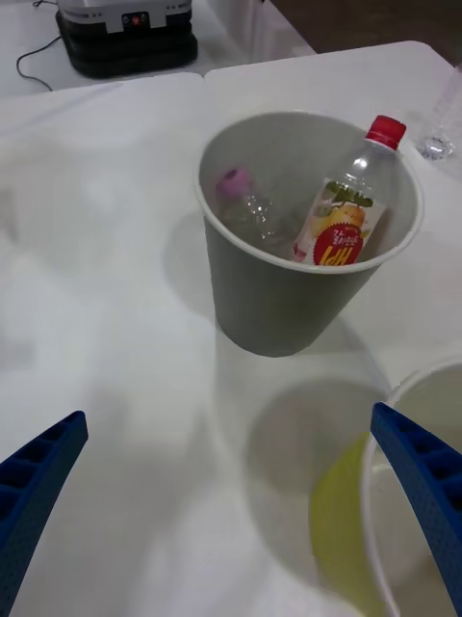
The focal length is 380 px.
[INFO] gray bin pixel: (290, 300)
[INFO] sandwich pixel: Can't see any sandwich
